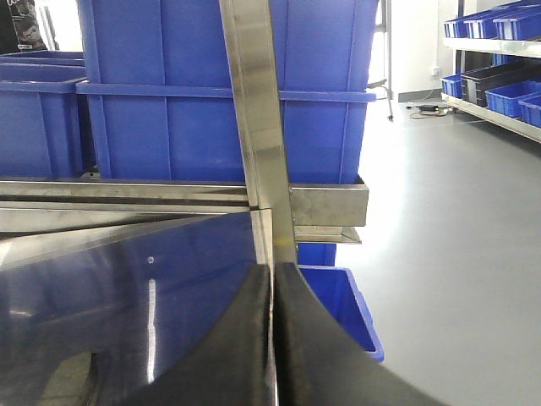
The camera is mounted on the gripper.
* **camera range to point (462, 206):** 2516 millimetres.
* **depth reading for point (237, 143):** 695 millimetres.
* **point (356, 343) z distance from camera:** 82 millimetres.
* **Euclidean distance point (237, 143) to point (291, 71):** 145 millimetres.
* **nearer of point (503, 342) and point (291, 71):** Point (291, 71).
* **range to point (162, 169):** 711 millimetres.
